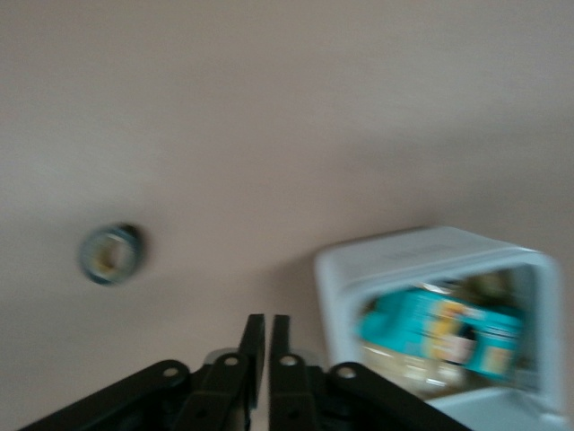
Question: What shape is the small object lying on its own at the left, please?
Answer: A round ring

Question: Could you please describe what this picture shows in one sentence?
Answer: A blurry view past a black two-fingered gripper shows a plain pale surface with a small roll-like ring on the left and a light-coloured bin on the right holding a teal packet and other items.

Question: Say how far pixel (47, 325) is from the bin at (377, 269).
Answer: 314 mm

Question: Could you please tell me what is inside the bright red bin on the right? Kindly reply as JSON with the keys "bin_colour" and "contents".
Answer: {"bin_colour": "pale bluish grey, not bright red", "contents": "a teal packet with yellow markings and some other blurry items"}

